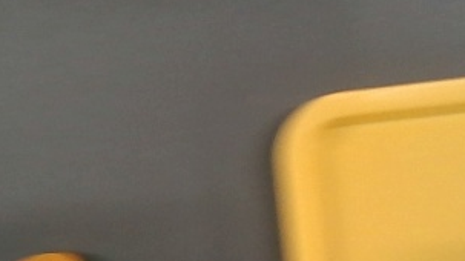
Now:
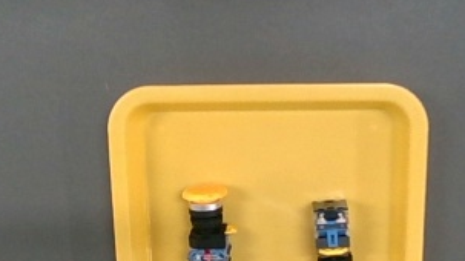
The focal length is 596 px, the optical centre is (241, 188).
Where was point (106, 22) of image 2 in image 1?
[255, 10]
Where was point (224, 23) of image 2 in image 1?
out of view
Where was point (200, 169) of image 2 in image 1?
[397, 199]
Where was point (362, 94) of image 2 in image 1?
out of view
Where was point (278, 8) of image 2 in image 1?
out of view
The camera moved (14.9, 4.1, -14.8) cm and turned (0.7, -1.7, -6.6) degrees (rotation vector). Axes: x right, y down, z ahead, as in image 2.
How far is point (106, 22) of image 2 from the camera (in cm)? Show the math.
Same point in image 1: (255, 10)
Lens distortion: small
With the camera's turn undone = (255, 10) rotated by (-0.7, 1.7, 6.6) degrees = (293, 21)
Disparity in x = 293 - 106 = 187 px
Pixels from centre = 293 - 241 = 52 px
Depth = (focal length · move right - pixels from centre · move ahead) / disparity = (596 · 14.9 - 52 · (-14.8)) / 187 = (8880.4 - (-769.6)) / 187 = 9650 / 187 = 51.6 cm
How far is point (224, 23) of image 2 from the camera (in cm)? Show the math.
Same point in image 1: out of view, so can't triangulate
Estimated depth ≈ 50.6 cm
